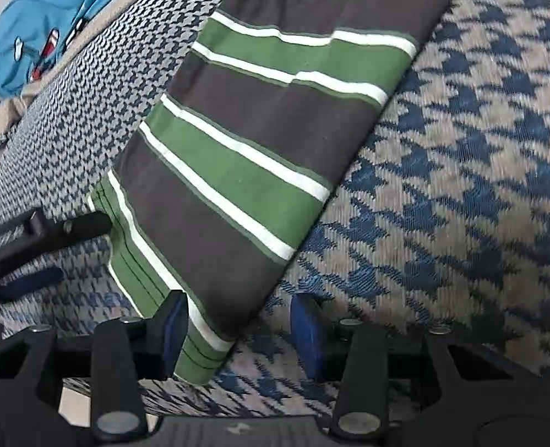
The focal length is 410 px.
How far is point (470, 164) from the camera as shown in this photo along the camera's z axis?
140 mm

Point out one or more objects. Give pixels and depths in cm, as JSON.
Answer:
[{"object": "striped garment", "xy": [289, 88], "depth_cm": 21.2}, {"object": "bed", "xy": [538, 153], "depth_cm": 12.3}]

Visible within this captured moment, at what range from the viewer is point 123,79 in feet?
1.39

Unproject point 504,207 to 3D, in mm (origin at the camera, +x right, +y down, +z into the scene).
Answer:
(80, -5, 127)

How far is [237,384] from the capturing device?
0.583ft

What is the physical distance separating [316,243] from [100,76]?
441 millimetres

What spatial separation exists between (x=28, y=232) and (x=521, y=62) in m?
0.25

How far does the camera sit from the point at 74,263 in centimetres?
32.0

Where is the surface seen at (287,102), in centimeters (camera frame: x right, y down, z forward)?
(0.7, -6.3, 20.8)

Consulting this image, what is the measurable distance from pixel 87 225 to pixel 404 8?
0.22 meters

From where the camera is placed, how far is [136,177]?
28.2cm

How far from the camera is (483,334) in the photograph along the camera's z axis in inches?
4.72

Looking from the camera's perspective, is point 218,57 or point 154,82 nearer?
point 218,57

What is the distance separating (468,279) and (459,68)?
3.58 inches

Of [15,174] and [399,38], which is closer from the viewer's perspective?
[399,38]

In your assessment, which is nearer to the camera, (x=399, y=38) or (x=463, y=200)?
(x=463, y=200)

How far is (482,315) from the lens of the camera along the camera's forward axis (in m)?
0.12

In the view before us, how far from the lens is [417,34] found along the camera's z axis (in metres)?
0.17
